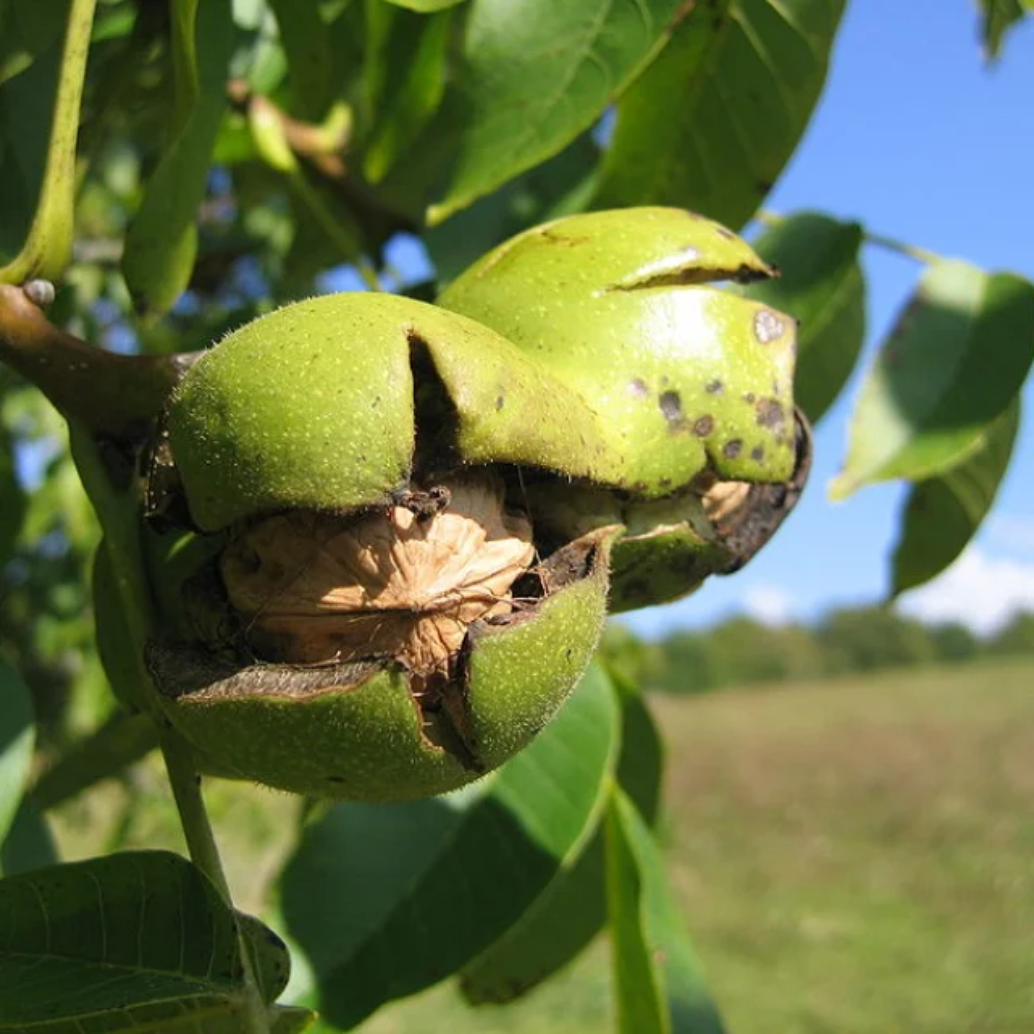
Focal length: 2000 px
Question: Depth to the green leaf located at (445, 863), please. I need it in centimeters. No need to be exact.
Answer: 27 centimeters

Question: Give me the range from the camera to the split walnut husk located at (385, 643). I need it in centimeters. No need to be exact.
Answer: 20 centimeters

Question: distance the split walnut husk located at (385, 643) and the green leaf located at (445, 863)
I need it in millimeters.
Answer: 81 millimeters

